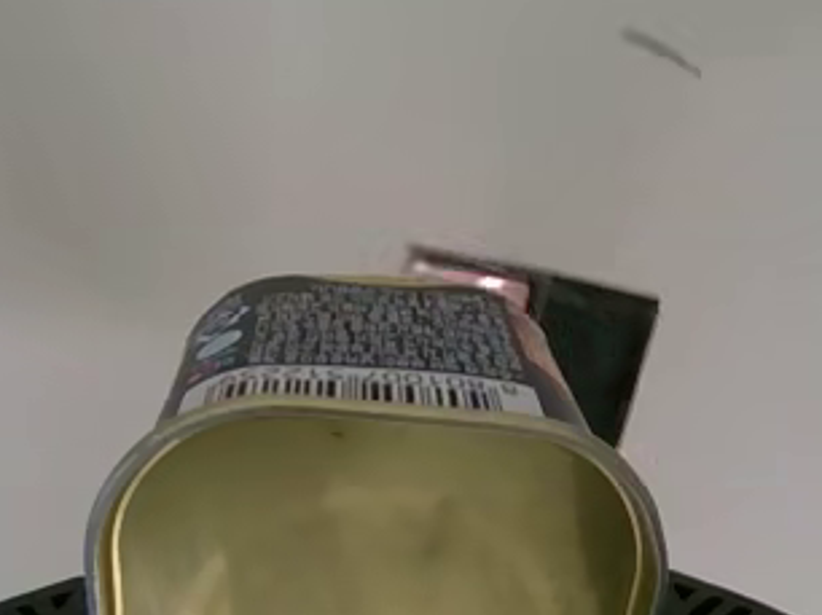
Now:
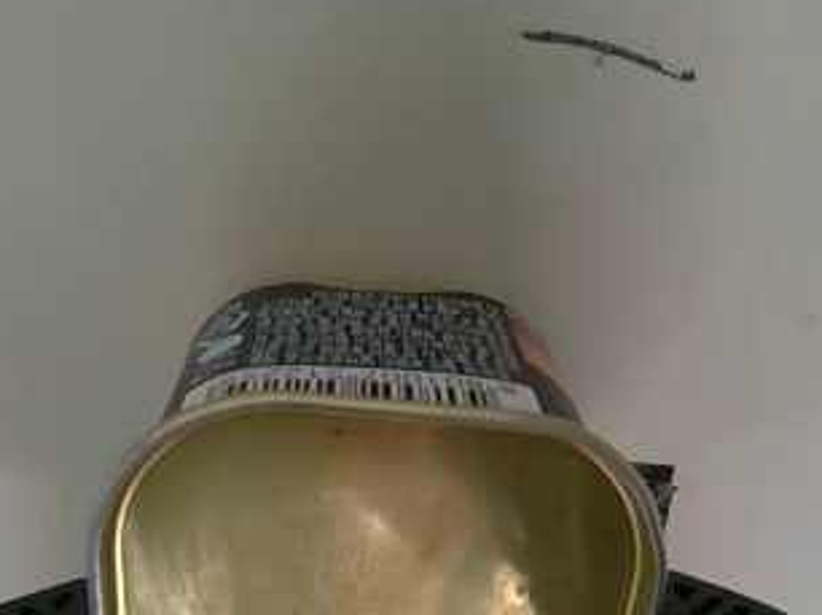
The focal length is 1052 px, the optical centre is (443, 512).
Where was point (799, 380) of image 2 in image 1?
[728, 254]
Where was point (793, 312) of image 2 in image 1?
[729, 214]
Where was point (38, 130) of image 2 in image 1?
[365, 42]
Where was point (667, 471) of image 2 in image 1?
[656, 301]
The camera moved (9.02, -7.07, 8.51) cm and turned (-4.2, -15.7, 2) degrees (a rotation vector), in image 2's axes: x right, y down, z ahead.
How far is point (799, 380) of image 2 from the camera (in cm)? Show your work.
In image 1: (728, 254)
Lens distortion: small
With the camera's turn undone = (728, 254) rotated by (4.2, 15.7, -2) degrees = (1070, 115)
Parallax in x = 1070 - 799 = 271 px
Pixels from centre = 1070 - 443 = 627 px
Depth = (focal length * move right - pixels from centre * move ahead) / parallax = (1052 * 9.02 - 627 * 8.51) / 271 = (9489.04 - 5335.77) / 271 = 4153.27 / 271 = 15.3 cm
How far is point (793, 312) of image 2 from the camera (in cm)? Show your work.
In image 1: (729, 214)
Lens distortion: small
With the camera's turn undone = (729, 214) rotated by (4.2, 15.7, -2) degrees = (1071, 68)
Parallax in x = 1071 - 793 = 278 px
Pixels from centre = 1071 - 443 = 628 px
Depth = (focal length * move right - pixels from centre * move ahead) / parallax = (1052 * 9.02 - 628 * 8.51) / 278 = (9489.04 - 5344.28) / 278 = 4144.76 / 278 = 14.9 cm
